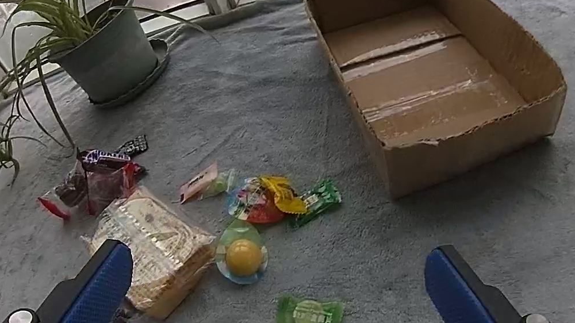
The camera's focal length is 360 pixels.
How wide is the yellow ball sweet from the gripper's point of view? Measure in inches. Approx. 1.1 in.
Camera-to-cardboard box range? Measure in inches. Approx. 12.1 in.
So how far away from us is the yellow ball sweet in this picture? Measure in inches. Approx. 9.9 in.
